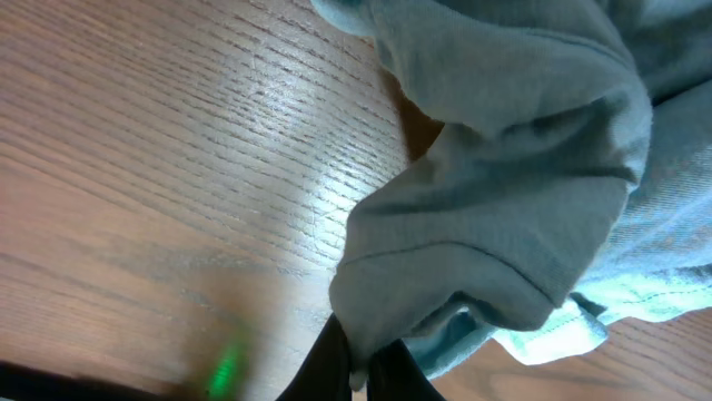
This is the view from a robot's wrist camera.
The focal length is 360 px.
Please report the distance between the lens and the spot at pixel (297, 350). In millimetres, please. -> 224 mm from the camera.
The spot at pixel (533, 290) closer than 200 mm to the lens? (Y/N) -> Y
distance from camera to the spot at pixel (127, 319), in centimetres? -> Depth: 21.7 cm.
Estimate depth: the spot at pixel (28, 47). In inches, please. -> About 4.8 in.
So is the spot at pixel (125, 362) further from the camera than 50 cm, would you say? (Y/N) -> N
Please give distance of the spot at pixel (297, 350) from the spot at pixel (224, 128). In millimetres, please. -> I get 149 mm.
